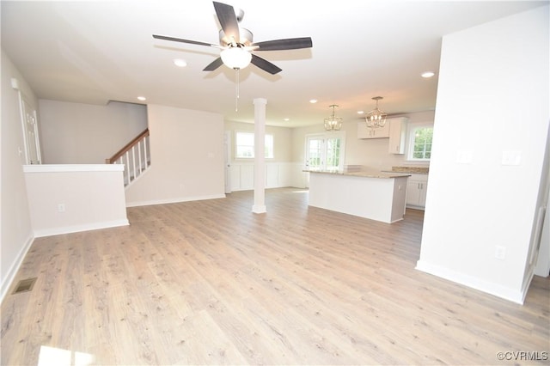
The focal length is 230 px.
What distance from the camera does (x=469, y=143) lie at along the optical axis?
217cm

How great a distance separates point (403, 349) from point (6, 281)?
3375 millimetres

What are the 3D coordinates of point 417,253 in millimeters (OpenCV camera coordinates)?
(1862, 917, 3018)

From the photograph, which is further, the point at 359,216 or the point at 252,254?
the point at 359,216

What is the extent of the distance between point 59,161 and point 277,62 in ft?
18.9

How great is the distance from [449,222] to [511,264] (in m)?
0.54

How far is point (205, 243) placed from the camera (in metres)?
3.27

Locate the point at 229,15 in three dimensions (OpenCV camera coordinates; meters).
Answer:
(-0.31, -1.13, 1.55)

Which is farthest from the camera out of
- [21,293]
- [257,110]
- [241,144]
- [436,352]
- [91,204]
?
[241,144]

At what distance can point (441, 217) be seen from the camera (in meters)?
2.40

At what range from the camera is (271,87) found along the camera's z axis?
3.93 metres

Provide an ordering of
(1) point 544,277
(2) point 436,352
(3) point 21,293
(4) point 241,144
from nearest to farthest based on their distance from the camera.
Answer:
(2) point 436,352, (3) point 21,293, (1) point 544,277, (4) point 241,144

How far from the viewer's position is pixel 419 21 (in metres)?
2.02

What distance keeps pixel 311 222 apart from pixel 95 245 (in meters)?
3.39

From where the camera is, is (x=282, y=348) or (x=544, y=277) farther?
(x=544, y=277)

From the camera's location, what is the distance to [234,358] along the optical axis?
4.64ft

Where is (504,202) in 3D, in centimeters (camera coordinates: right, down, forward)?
(202, 17, 203)

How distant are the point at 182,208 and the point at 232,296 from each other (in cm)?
382

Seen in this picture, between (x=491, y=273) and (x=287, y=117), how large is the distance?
19.0 ft

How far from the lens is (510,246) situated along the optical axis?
203 centimetres

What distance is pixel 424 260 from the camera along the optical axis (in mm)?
2543

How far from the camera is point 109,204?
3.94 metres
